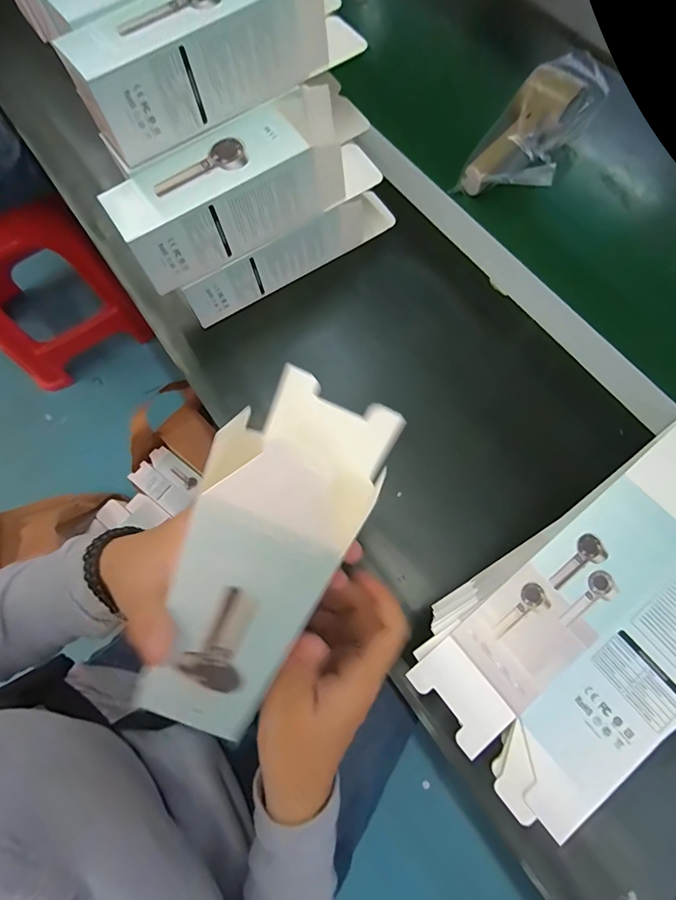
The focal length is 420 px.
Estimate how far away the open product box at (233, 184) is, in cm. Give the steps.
Opposite edges: (128, 246), (365, 120)
Real span ≈ 22.8 cm
Span in pixels = sqrt((365 - 128)^2 + (246 - 120)^2) = 268 px
Depth = focal length * real span / span in pixels = 420 * 22.8 / 268 = 35.7 cm
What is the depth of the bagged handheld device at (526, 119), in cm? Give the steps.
Opposite edges: (575, 50), (478, 195)
Real span ≈ 18.7 cm
Span in pixels = sqrt((575 - 478)^2 + (195 - 50)^2) = 174 px
Depth = focal length * real span / span in pixels = 420 * 18.7 / 174 = 45.1 cm
